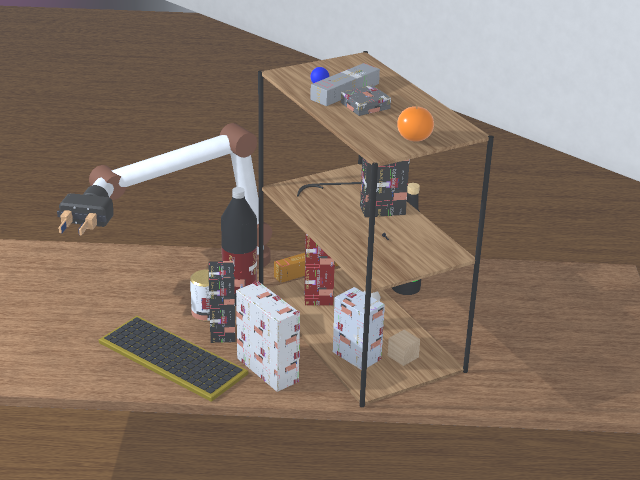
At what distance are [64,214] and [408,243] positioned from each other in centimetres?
81.2

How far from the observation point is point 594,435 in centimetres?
391.6

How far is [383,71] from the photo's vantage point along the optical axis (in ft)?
8.92

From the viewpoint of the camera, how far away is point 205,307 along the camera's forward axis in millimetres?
2875

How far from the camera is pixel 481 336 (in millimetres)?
2874

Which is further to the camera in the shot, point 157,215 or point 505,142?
point 505,142

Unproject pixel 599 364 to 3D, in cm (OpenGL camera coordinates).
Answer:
(66.6, -29.7, -278.7)

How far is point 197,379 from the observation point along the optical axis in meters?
2.68

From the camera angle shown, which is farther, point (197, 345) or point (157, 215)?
point (157, 215)

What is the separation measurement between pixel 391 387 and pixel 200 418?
141.0 centimetres

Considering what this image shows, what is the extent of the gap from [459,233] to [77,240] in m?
1.62

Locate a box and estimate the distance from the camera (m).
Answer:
(222, 301), 2.765 m

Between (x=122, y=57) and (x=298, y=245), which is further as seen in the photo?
(x=122, y=57)

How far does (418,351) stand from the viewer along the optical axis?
9.089 ft

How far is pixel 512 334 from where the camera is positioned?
2.88 metres

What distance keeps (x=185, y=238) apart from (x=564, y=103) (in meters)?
1.98

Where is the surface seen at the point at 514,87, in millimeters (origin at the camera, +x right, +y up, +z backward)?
(962, 754, -5787)

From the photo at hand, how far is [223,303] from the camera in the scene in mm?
2768
